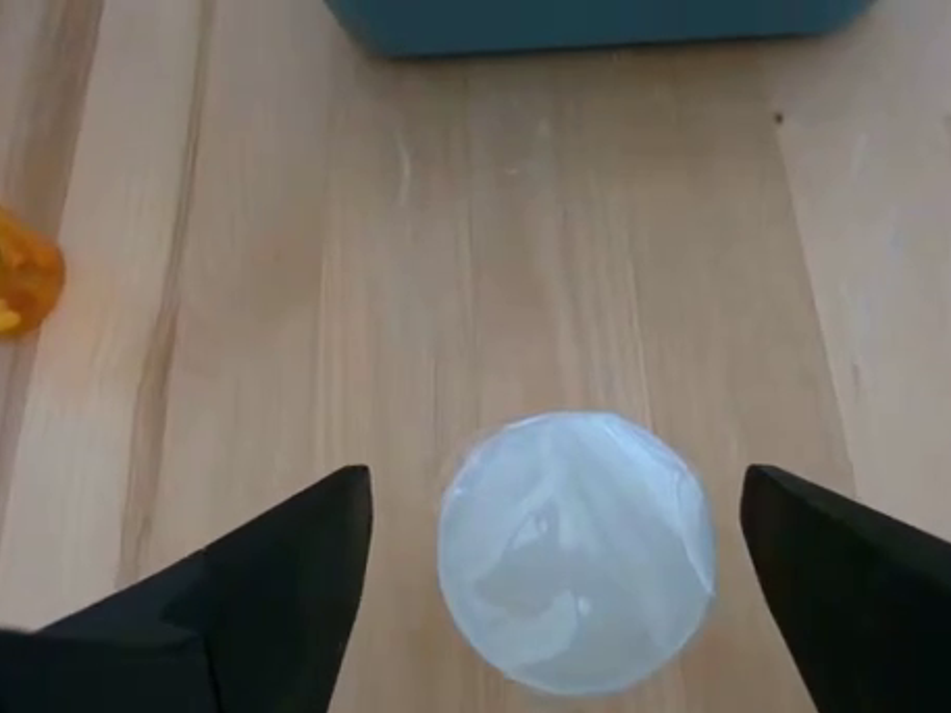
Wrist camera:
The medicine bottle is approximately 4.3 cm in width.
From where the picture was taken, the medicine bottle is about 10.5 cm away.
